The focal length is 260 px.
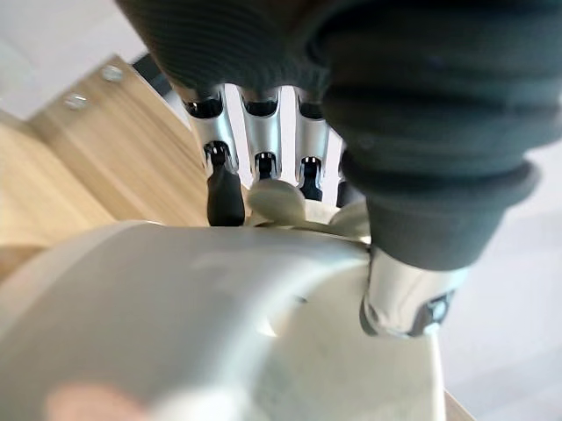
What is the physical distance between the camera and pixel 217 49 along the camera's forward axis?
61 millimetres

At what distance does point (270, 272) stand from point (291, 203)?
25 millimetres

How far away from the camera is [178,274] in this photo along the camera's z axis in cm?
8.3

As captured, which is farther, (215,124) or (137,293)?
(215,124)

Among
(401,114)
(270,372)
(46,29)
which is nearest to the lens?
(401,114)

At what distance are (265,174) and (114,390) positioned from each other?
113 mm

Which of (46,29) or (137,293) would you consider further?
(46,29)

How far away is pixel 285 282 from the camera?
0.265ft

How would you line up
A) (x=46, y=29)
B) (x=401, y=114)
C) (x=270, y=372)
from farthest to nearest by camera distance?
(x=46, y=29)
(x=270, y=372)
(x=401, y=114)

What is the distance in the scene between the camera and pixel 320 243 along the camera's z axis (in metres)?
0.084

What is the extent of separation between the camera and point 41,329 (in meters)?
0.079

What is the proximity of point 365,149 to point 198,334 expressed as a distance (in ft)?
0.217

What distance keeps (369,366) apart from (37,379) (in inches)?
3.96

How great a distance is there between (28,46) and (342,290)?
0.272 m

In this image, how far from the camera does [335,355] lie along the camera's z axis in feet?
0.326

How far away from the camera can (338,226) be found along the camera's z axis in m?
0.087

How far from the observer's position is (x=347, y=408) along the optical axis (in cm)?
10.1

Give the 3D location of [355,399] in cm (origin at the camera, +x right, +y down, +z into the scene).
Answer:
(2.5, 6.8, 10.0)

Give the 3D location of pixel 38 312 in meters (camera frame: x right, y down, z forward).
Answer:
(-0.078, 0.029, 0.082)

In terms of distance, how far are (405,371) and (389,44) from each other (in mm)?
98

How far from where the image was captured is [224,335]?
0.079 meters

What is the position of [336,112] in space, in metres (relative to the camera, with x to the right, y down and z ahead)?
(0.010, -0.021, 0.054)
